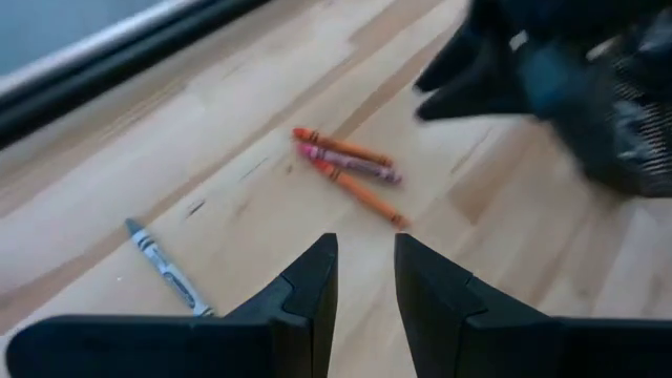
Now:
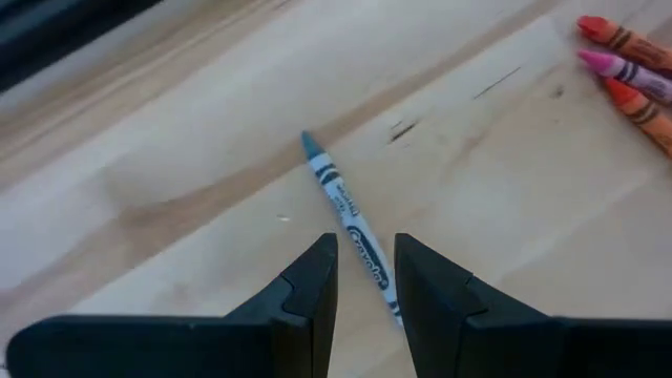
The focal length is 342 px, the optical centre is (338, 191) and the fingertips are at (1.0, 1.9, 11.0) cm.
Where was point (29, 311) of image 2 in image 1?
out of view
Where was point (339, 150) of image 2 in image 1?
[153, 226]
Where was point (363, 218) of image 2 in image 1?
[174, 266]
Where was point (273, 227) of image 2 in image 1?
[111, 286]
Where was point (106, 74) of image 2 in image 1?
out of view
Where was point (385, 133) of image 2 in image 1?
[184, 211]
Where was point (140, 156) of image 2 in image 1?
out of view
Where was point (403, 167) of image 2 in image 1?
[198, 229]
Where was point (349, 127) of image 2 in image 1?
[159, 212]
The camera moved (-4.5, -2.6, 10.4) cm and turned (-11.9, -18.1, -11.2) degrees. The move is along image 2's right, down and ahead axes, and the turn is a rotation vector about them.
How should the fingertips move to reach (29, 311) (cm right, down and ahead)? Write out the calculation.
In image 1: out of view, so can't triangulate
Depth by eye: about 13.9 cm
Right of the camera = (x - centre x) * depth / focal length = (29 - 338) * 13.9 / 342 = -12.6 cm
Down from the camera = (y - centre y) * depth / focal length = (311 - 191) * 13.9 / 342 = 4.9 cm
Offset = (right, down, depth) - fingertips = (-12.6, 4.9, 13.9) - (1.0, 1.9, 11.0) = (-13.6, 3.0, 2.9) cm
Between the fingers? no
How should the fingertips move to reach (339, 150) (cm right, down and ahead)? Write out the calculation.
In image 1: (153, 226)
Lens distortion: small
Corrected for the turn = (153, 226) rotated by (11.9, 18.1, 11.2) degrees = (278, 131)
Shift in x = 278 - 339 = -61 px
Pixels from centre = 278 - 338 = -60 px
Depth = (focal length * move right - pixels from centre * move ahead) / shift = (342 * (-4.5) - (-60) * 10.4) / (-61) = (-1539 - (-624)) / (-61) = -915 / (-61) = 15.0 cm
Right of the camera = (x - centre x) * depth / focal length = (339 - 338) * 15.0 / 342 = 0.0 cm
Down from the camera = (y - centre y) * depth / focal length = (150 - 191) * 15.0 / 342 = -1.8 cm
Offset = (right, down, depth) - fingertips = (0.0, -1.8, 15.0) - (1.0, 1.9, 11.0) = (-1.0, -3.7, 4.0) cm
Between the fingers? no
